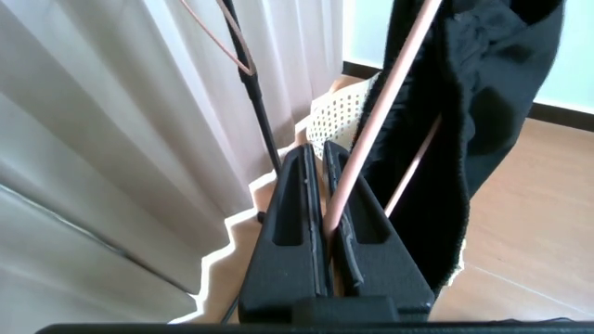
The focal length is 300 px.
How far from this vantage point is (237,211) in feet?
4.061

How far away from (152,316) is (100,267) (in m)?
0.314

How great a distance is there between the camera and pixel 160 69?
67.9 cm

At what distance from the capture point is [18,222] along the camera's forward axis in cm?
54.2

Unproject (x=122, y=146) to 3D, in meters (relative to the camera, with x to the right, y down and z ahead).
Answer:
(-0.387, -0.050, 0.673)

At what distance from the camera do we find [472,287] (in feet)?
3.396

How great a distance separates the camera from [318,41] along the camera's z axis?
1339 millimetres

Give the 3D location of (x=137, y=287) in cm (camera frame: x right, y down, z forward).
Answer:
(-44.9, 34.0, 85.8)

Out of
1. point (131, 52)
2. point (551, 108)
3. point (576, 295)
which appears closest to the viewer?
point (131, 52)

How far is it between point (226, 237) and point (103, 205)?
1.909ft

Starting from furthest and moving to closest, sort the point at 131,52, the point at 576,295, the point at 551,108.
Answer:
the point at 551,108 > the point at 576,295 > the point at 131,52

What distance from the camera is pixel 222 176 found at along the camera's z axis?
104.4 centimetres

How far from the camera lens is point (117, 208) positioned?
0.721 metres

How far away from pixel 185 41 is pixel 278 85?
0.494 m

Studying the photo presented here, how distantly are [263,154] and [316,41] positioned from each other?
1.815ft

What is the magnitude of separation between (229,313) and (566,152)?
1531 mm

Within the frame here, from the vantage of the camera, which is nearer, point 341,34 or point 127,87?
point 127,87

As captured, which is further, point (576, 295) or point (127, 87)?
point (576, 295)

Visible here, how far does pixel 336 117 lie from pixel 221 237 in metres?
0.687

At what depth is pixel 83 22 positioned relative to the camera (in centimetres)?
50.9

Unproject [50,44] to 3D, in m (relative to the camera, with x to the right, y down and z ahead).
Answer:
(-0.394, -0.201, 0.482)

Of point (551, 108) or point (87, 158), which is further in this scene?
point (551, 108)

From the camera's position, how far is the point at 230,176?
1080 mm
